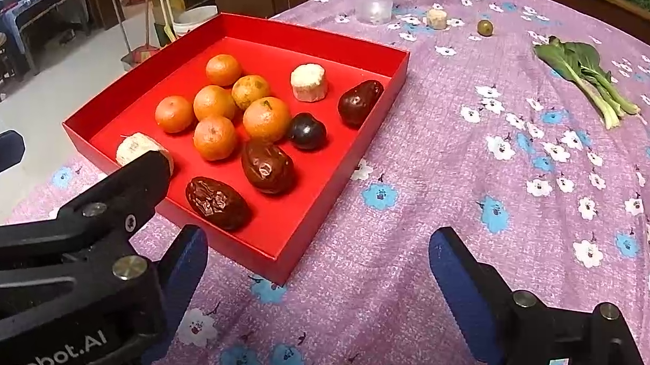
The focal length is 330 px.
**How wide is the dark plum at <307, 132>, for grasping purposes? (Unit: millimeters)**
Best guess: 30 millimeters.

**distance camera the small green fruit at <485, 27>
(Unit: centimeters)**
40.0 centimeters, roughly.

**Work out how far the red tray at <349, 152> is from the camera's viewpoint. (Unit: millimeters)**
The depth is 207 millimeters.

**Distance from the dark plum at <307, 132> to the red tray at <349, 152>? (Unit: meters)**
Roughly 0.044 meters.

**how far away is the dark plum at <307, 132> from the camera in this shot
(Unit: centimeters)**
It's about 23.9 centimeters away.

